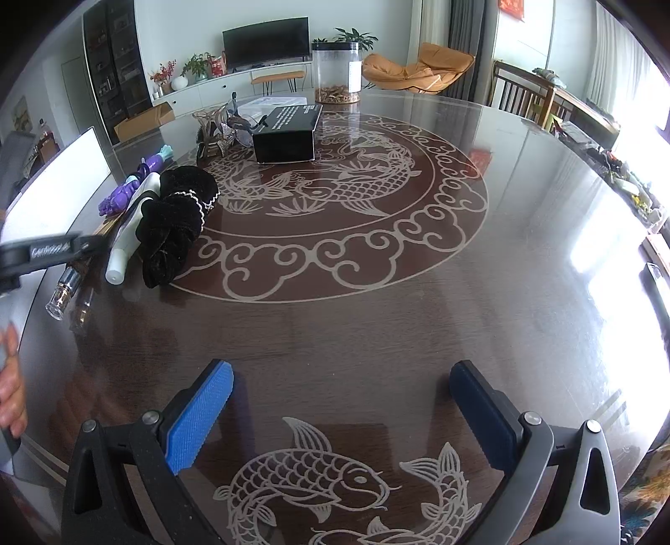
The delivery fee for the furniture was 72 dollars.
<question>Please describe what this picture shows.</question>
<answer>A gripper with two dark jaws reaches over a glossy dark brown table decorated with fish and swirl patterns, with assorted small items on it and a living room with a TV and a tan chair behind.</answer>
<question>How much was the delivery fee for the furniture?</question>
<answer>The delivery fee was 72 dollars.</answer>
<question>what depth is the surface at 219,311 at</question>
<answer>12.9 cm, roughly.</answer>
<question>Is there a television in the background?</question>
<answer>Yes, there is a television on the cabinet at the back of the room.</answer>
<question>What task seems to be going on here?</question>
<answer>A gripper seems to be getting ready to handle or tidy the items on the table, though it isn't holding anything yet.</answer>
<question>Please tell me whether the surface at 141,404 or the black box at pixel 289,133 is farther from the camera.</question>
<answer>That would be the black box at pixel 289,133.</answer>
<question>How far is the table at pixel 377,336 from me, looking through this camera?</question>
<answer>About 12.1 cm from the camera.</answer>
